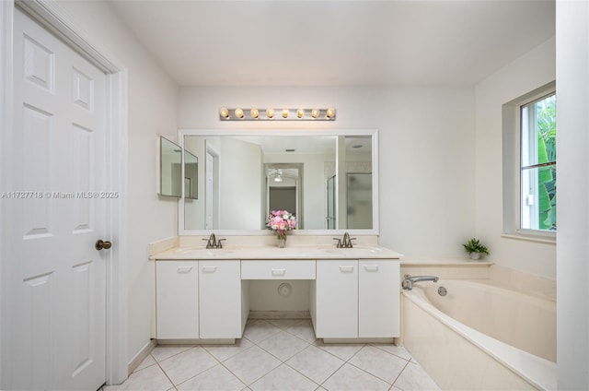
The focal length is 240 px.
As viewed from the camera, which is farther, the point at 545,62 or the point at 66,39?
the point at 545,62

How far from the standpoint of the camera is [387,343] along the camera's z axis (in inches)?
76.5

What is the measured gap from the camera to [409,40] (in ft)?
5.68

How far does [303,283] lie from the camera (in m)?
2.42

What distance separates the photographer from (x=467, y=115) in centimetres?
239

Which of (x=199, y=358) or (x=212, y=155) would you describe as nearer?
(x=199, y=358)

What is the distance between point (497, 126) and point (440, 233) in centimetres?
109

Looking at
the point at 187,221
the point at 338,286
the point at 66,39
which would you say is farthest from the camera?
the point at 187,221

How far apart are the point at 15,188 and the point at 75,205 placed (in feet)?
1.01

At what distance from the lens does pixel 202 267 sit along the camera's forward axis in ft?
6.12

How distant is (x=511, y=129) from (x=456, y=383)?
2063mm

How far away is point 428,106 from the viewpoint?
7.86 ft

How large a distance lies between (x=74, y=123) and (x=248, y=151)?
4.39ft

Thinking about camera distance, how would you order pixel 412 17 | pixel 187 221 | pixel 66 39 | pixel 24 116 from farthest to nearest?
pixel 187 221
pixel 412 17
pixel 66 39
pixel 24 116

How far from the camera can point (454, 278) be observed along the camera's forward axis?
219 cm

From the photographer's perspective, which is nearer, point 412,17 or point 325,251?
point 412,17

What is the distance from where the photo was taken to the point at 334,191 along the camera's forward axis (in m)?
2.38

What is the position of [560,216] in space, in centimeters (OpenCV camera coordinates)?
(84, 6, 76)

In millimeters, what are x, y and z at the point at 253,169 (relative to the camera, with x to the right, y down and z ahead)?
(-410, -263, 2414)

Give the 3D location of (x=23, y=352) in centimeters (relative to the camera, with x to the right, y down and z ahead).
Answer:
(-115, 66, 102)

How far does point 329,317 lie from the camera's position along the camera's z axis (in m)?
1.89

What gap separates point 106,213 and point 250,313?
62.9 inches

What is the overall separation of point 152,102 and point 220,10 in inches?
34.9
